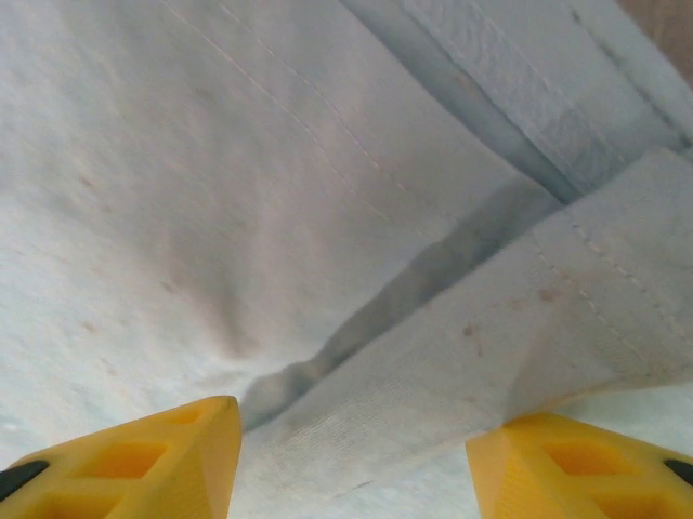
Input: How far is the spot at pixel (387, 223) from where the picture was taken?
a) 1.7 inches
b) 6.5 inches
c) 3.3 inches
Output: c) 3.3 inches
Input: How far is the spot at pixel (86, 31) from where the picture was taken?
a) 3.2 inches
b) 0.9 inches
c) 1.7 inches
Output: a) 3.2 inches
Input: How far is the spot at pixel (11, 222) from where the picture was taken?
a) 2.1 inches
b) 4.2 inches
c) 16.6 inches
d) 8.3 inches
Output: b) 4.2 inches
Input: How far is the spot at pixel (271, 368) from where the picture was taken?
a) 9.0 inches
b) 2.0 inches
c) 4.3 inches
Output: c) 4.3 inches
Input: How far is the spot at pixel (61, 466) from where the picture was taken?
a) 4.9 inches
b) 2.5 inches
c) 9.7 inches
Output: b) 2.5 inches
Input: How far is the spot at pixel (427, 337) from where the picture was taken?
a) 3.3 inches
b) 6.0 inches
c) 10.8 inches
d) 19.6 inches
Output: a) 3.3 inches
